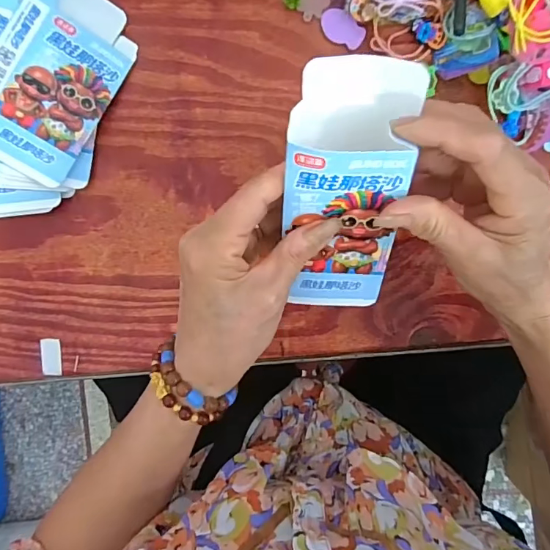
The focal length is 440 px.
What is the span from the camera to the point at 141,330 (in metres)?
0.380

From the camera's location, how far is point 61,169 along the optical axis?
348 millimetres

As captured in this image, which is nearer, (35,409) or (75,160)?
(75,160)

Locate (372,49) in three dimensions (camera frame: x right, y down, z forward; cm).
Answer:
(7.6, -17.6, 34.8)

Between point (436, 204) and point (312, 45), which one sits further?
point (312, 45)

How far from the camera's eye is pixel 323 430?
1.274 ft

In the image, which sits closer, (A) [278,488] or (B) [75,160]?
(A) [278,488]

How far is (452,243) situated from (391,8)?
0.636ft

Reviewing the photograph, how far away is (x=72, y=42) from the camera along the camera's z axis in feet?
1.110

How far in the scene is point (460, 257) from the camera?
23.8 centimetres

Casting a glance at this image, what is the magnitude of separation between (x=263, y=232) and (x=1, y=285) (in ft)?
0.839

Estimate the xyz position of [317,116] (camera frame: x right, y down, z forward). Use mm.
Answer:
(21, -77, 216)

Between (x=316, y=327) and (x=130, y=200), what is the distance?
7.42 inches

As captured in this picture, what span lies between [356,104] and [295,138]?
0.034 m

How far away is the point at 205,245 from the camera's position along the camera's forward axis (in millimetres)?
232

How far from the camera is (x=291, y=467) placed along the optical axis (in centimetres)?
37.2

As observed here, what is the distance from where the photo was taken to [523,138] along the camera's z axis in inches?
13.68

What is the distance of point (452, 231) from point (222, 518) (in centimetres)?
21.3

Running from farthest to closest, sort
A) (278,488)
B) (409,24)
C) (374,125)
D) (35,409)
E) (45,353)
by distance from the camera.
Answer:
(35,409) → (45,353) → (409,24) → (278,488) → (374,125)

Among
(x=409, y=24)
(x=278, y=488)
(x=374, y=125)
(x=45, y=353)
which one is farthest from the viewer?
(x=45, y=353)

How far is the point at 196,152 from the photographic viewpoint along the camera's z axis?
363 mm

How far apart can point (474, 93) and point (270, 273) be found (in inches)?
9.17

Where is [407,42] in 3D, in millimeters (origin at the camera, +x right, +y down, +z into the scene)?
(103, -180, 345)
